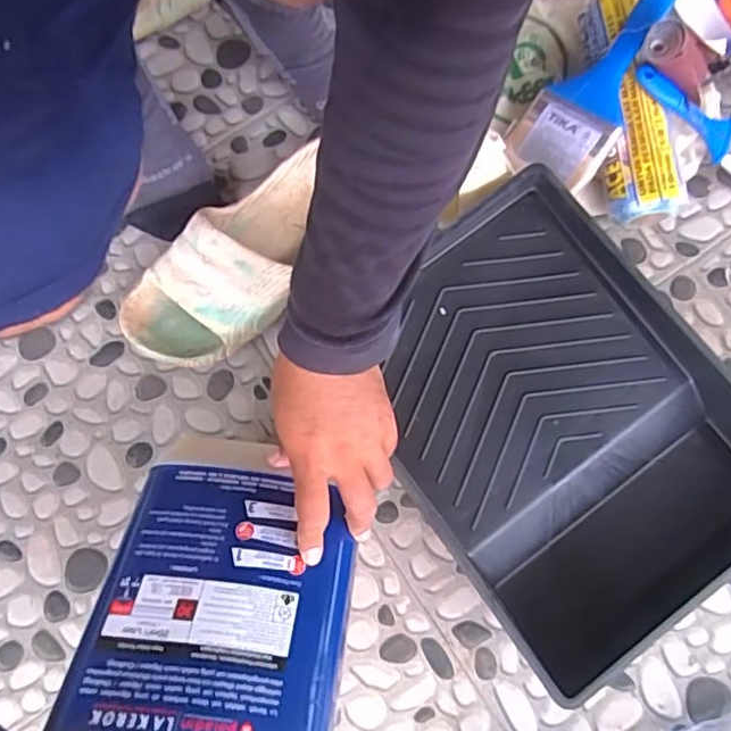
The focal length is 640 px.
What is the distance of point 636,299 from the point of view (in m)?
0.58

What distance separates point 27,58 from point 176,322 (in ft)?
1.19

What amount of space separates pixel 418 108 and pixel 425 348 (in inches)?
11.44

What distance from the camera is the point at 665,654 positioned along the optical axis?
561 millimetres

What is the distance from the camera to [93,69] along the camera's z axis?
0.32 metres

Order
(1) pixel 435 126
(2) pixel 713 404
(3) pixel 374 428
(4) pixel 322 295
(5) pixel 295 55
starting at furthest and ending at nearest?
(5) pixel 295 55 > (2) pixel 713 404 > (3) pixel 374 428 > (4) pixel 322 295 > (1) pixel 435 126

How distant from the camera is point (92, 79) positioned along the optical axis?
1.039ft

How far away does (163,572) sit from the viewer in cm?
45.9

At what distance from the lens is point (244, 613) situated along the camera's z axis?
0.44m

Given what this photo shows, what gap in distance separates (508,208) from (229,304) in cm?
27.7

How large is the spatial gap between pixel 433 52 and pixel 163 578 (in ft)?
1.23

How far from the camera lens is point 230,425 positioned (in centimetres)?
62.9

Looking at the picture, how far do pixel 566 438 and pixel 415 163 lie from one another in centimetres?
32.7

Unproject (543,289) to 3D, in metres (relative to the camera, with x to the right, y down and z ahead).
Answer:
(0.169, -0.072, 0.600)

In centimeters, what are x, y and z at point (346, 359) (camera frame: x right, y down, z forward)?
(-1.3, -0.4, 45.3)

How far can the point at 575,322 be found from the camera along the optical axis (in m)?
0.59

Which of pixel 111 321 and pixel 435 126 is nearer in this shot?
pixel 435 126

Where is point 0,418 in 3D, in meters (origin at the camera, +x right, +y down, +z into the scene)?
(-0.356, 0.052, 0.647)

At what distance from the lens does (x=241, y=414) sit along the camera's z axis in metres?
0.63

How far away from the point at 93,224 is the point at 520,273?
15.76 inches

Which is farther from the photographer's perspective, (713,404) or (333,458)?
(713,404)

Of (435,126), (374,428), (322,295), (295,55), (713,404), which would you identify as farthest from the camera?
(295,55)

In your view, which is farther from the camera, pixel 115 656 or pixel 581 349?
pixel 581 349
